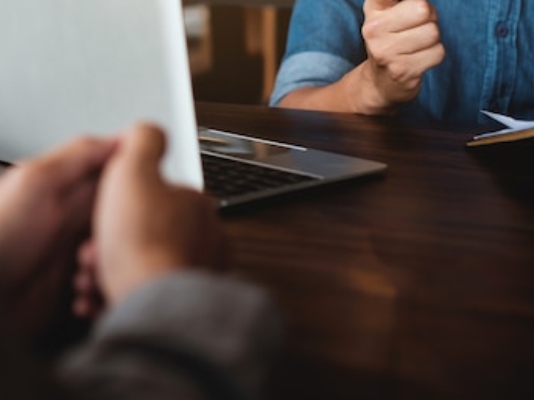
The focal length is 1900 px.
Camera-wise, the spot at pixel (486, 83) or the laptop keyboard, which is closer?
The laptop keyboard.

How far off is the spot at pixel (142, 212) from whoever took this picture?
~1.37 m.

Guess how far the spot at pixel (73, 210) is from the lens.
~1.41 m.

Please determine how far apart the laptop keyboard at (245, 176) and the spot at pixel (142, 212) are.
~0.47 m.

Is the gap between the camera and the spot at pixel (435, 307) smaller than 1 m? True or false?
False.

